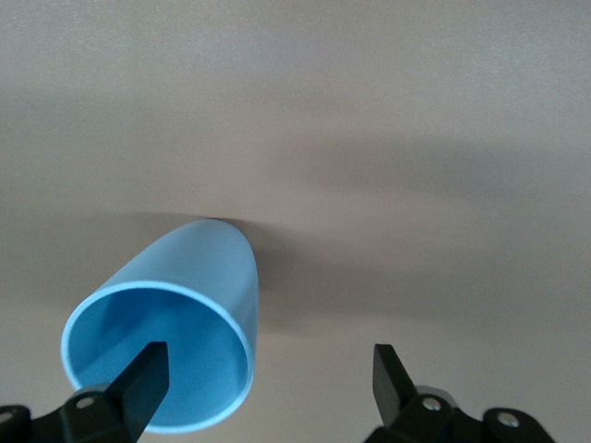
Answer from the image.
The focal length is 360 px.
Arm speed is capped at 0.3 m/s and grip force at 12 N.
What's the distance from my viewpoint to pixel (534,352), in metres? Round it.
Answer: Approx. 0.27 m
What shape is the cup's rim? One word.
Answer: Round
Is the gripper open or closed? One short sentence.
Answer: The gripper is open.
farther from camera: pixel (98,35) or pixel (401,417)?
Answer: Pixel (98,35)
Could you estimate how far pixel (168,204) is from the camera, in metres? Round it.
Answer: Approx. 0.23 m
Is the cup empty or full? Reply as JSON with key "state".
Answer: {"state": "empty"}
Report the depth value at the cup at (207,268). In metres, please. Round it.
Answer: Approx. 0.16 m
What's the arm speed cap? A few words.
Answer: 0.3 m/s
